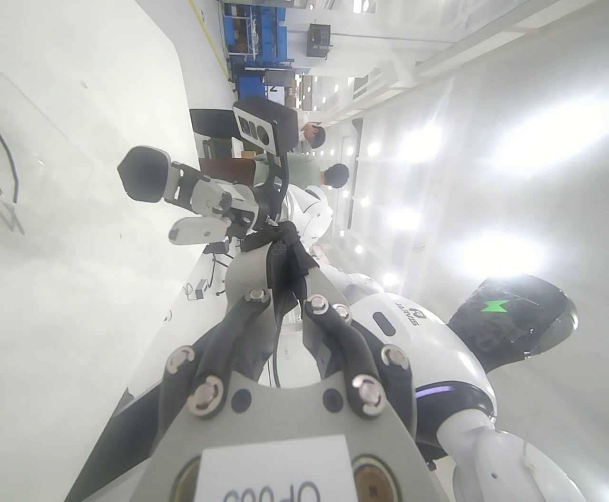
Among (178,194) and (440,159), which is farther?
(440,159)

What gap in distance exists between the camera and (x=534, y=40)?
9.000 feet

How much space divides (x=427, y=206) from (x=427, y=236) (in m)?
0.600

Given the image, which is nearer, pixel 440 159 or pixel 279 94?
pixel 440 159

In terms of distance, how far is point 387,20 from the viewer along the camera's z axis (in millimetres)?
3872

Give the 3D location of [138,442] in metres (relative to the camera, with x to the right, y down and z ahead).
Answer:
(-0.350, 0.438, 0.481)

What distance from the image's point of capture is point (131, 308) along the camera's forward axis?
13.99 inches

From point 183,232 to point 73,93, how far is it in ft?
0.961

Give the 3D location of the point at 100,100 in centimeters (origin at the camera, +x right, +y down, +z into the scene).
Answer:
(-28.7, -22.3, 31.7)

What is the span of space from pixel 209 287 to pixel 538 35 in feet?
17.872

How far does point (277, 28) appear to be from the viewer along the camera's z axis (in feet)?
13.736

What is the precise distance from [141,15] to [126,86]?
0.199 metres

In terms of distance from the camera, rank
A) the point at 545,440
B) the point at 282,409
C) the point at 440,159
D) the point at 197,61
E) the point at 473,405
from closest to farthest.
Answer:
1. the point at 282,409
2. the point at 473,405
3. the point at 545,440
4. the point at 197,61
5. the point at 440,159

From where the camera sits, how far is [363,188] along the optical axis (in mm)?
5650

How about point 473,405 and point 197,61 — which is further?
point 197,61

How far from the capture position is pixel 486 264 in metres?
3.408

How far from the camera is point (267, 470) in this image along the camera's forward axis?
46 millimetres

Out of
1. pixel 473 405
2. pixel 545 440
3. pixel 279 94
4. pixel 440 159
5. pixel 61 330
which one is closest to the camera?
pixel 61 330

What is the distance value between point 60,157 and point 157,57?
0.422 metres

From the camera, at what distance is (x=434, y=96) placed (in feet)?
12.819

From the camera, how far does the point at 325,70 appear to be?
179.55 inches

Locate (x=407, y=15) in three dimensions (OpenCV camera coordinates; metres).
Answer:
(2.030, -4.144, 3.759)

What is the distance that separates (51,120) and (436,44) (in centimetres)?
580.5
